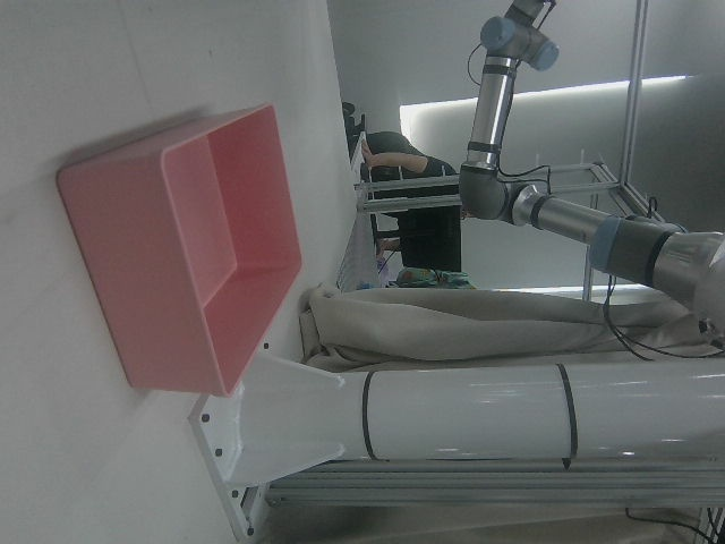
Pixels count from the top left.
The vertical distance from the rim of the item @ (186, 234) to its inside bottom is 0.099 m.
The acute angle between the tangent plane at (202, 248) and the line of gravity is 90 degrees.
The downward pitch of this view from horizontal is 9 degrees.
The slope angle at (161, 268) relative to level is 86 degrees.
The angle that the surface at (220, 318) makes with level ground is 89 degrees.
